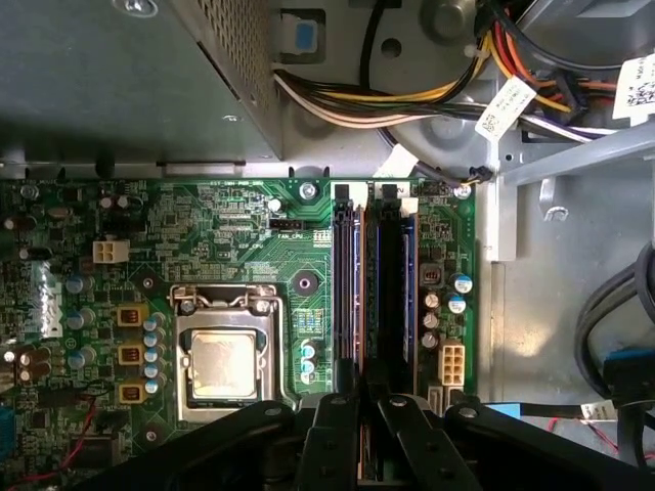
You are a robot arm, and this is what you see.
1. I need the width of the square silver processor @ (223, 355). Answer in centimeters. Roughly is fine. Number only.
3
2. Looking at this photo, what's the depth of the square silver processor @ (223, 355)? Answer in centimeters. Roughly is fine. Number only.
19
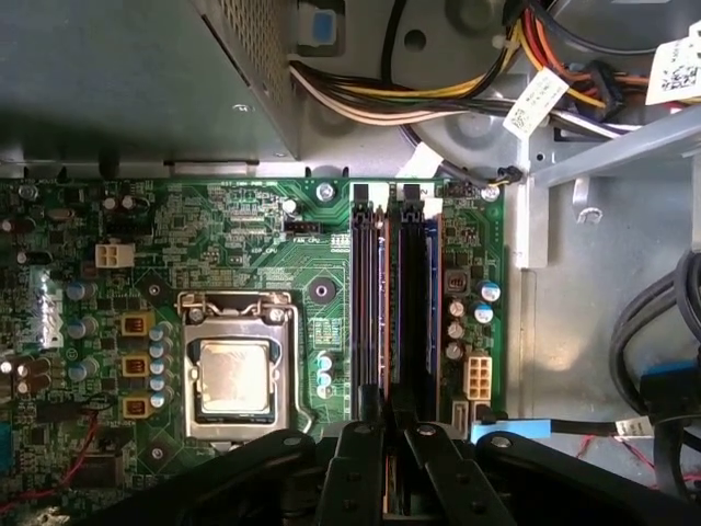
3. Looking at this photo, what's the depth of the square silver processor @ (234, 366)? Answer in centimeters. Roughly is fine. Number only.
19
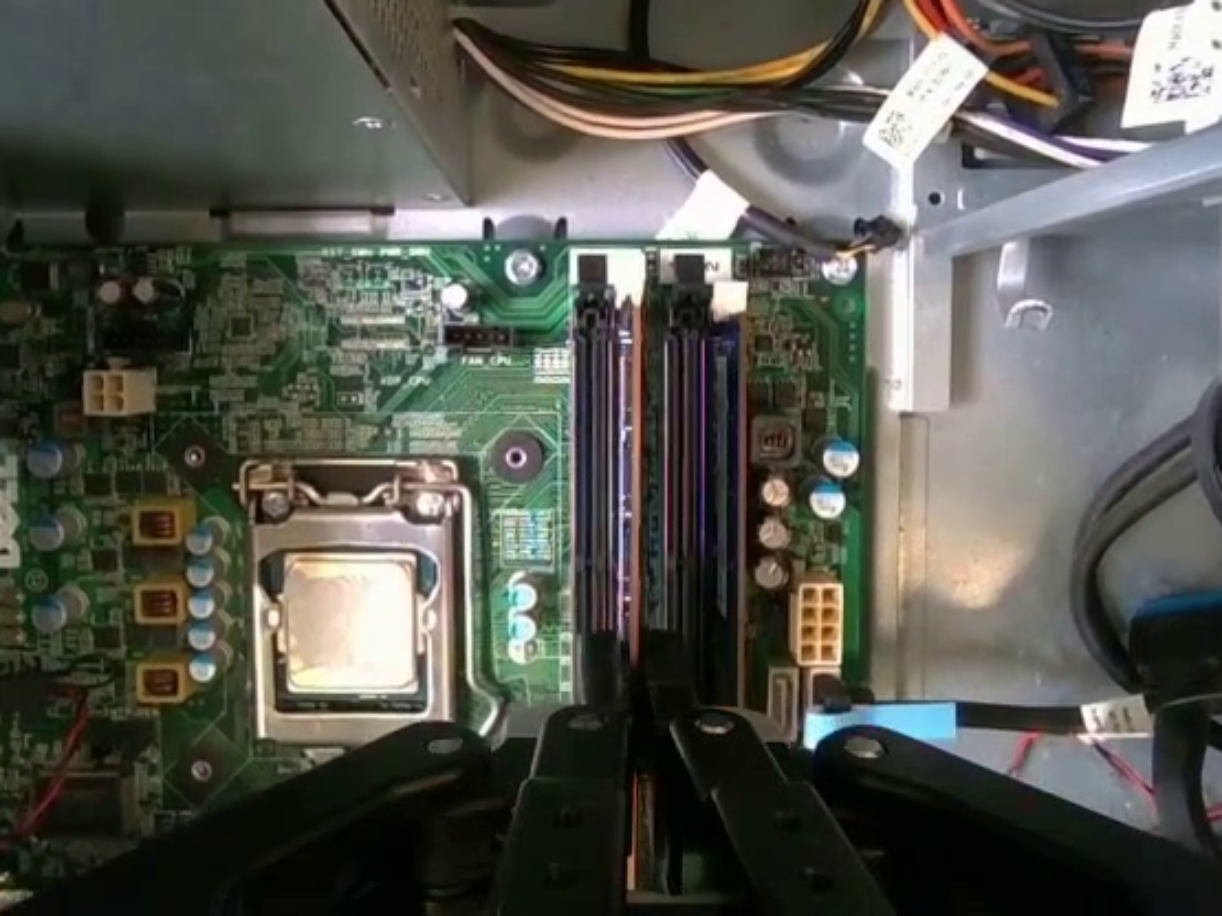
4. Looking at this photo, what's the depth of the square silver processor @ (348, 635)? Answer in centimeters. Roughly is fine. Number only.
20
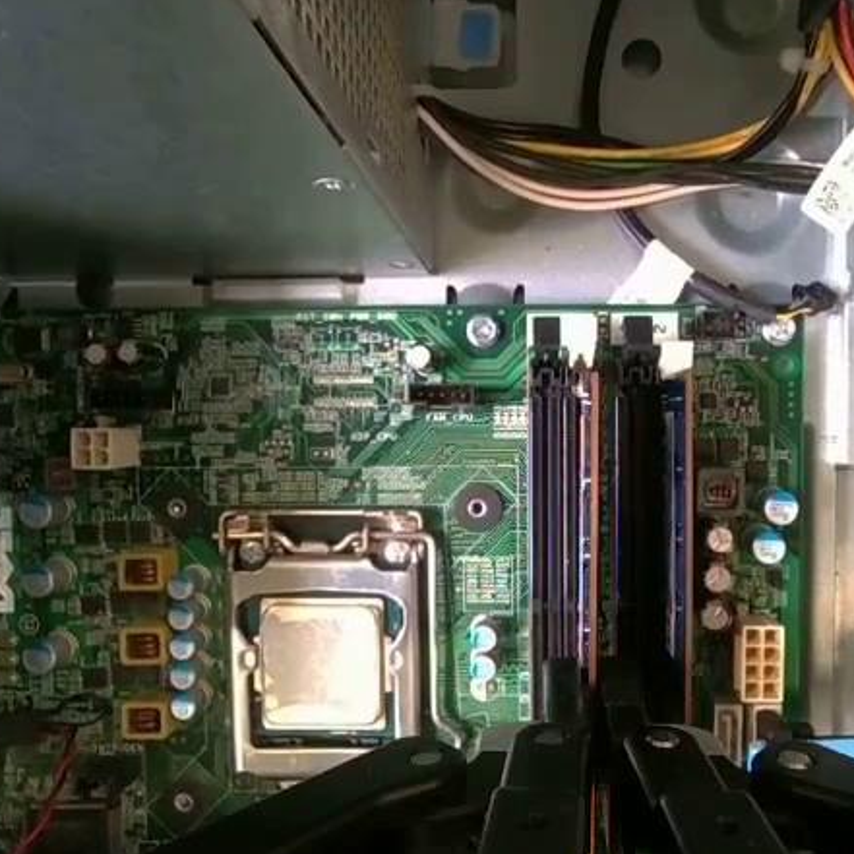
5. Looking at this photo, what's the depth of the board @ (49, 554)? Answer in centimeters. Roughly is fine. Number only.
19
